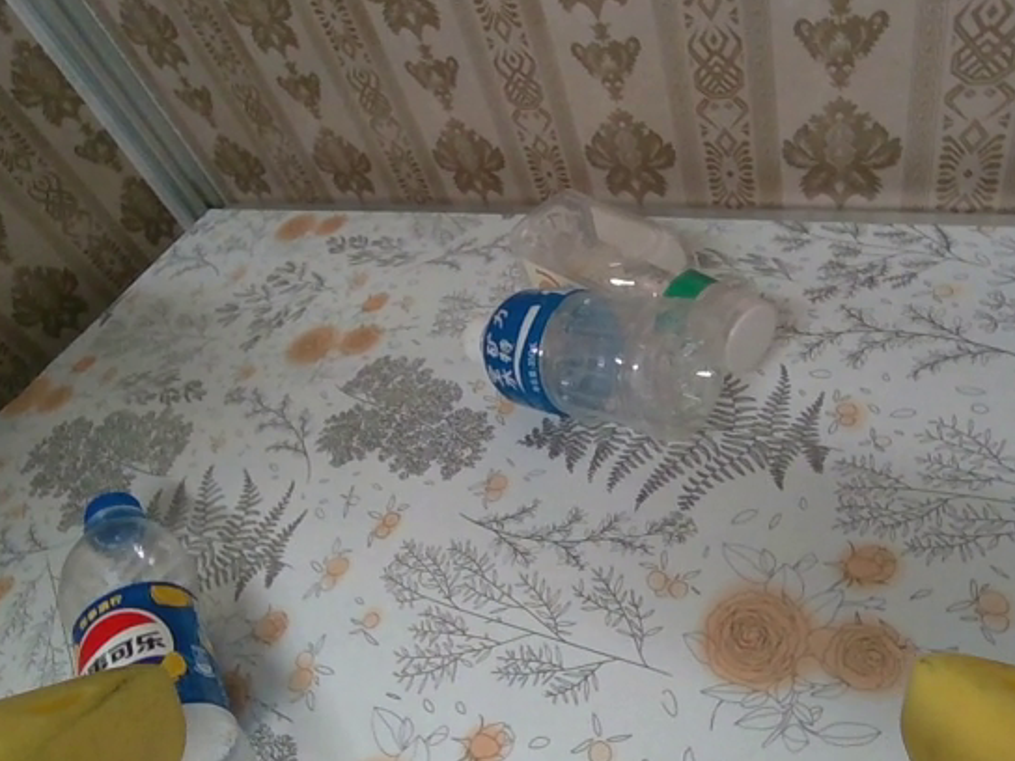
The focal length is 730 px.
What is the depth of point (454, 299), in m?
0.509
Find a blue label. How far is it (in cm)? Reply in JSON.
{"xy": [140, 623], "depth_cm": 32.6}
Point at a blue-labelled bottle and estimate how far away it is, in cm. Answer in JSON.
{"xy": [642, 362], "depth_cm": 33.7}
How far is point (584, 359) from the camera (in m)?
0.344
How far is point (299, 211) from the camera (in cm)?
66.9
